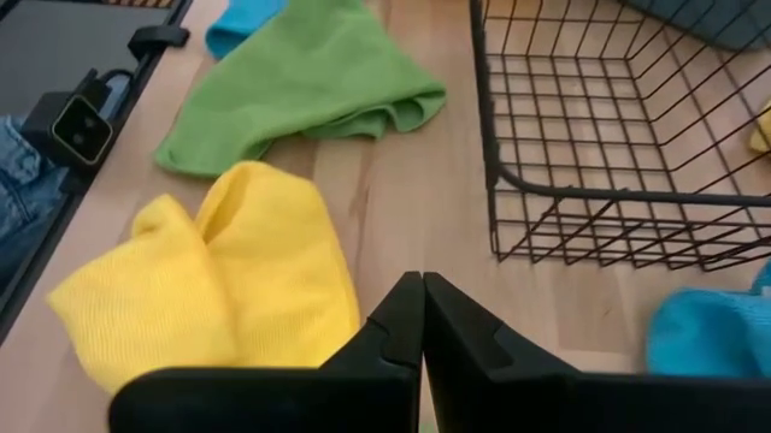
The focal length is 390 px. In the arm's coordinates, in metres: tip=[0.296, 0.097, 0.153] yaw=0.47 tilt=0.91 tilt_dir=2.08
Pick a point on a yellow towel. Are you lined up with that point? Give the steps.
Yellow towel: at (221, 292)
Spot straight below the gripper: (417, 379)
Offset right in the picture ≈ -0.116 m
Offset up in the picture ≈ 0.042 m
Picture right, in the arm's axes = (cos(yaw), sin(yaw)) = (cos(0.47), sin(0.47)) = (0.892, 0.453)
Picture up, in the arm's axes = (-sin(yaw), cos(yaw)) = (-0.453, 0.892)
Move = offset right · picture right + offset up · picture up = -0.116 · (0.892, 0.453) + 0.042 · (-0.453, 0.892) = (-0.122, -0.015) m
Target = tip + move = (0.296, 0.097) + (-0.122, -0.015) = (0.174, 0.082) m
Length of the move = √((-0.122)² + (-0.015)²) = 0.123 m
Lined up (within 0.02 m)? 0.123 ≥ 0.02, so no
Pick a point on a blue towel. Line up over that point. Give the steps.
Blue towel: at (231, 23)
Spot straight below the gripper: (417, 379)
Offset right in the picture ≈ -0.176 m
Offset up in the picture ≈ 0.334 m
Picture right, in the arm's axes = (cos(yaw), sin(yaw)) = (cos(0.47), sin(0.47)) = (0.892, 0.453)
Picture up, in the arm's axes = (-sin(yaw), cos(yaw)) = (-0.453, 0.892)
Move = offset right · picture right + offset up · picture up = -0.176 · (0.892, 0.453) + 0.334 · (-0.453, 0.892) = (-0.308, 0.218) m
Target = tip + move = (0.296, 0.097) + (-0.308, 0.218) = (-0.012, 0.315) m
Length of the move = √((-0.308)² + 0.218²) = 0.377 m
Already lined up (within 0.02 m)? 0.377 ≥ 0.02, so no
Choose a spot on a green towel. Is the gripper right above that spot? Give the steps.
Green towel: at (319, 79)
Spot straight below the gripper: (417, 379)
Offset right in the picture ≈ -0.075 m
Offset up in the picture ≈ 0.236 m
Picture right, in the arm's axes = (cos(yaw), sin(yaw)) = (cos(0.47), sin(0.47)) = (0.892, 0.453)
Picture up, in the arm's axes = (-sin(yaw), cos(yaw)) = (-0.453, 0.892)
Move = offset right · picture right + offset up · picture up = -0.075 · (0.892, 0.453) + 0.236 · (-0.453, 0.892) = (-0.174, 0.177) m
Target = tip + move = (0.296, 0.097) + (-0.174, 0.177) = (0.122, 0.274) m
Length of the move = √((-0.174)² + 0.177²) = 0.248 m
Lined up (within 0.02 m)? 0.248 ≥ 0.02, so no
